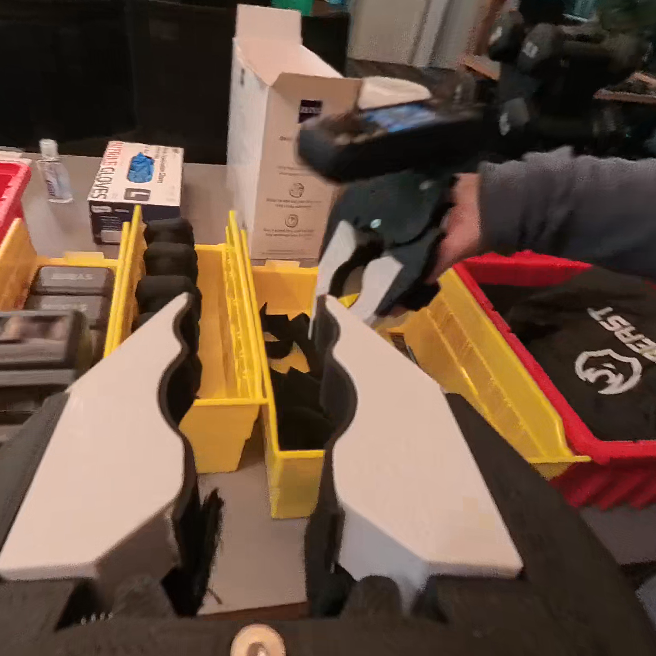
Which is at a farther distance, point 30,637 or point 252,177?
point 252,177

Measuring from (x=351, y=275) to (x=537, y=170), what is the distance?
0.139 m

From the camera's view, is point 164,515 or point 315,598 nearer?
point 164,515

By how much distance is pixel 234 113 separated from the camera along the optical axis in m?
0.656

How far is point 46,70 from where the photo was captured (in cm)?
89.5

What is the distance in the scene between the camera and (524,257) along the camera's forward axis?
0.555m

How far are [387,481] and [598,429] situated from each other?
1.504 ft

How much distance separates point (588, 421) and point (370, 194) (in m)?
0.316

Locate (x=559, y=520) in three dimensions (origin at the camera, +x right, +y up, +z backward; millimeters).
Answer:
(34, -30, -74)

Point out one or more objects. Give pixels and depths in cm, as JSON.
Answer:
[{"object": "glove box", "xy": [135, 185], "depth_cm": 58.0}, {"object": "white box", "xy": [272, 131], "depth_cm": 51.8}, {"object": "grey sleeve", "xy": [629, 214], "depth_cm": 31.8}, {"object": "bottle", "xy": [56, 173], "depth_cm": 60.2}, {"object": "black bag", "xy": [637, 361], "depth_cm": 49.1}]

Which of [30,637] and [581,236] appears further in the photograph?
[581,236]

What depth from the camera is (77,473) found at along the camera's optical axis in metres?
0.069

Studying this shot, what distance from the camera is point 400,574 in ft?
0.216

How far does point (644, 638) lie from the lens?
60mm

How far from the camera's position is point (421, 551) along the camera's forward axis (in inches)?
2.59

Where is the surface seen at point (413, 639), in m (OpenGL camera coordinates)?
(0.009, -0.036, -0.052)

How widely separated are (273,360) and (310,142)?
10.23 inches

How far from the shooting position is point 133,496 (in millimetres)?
67
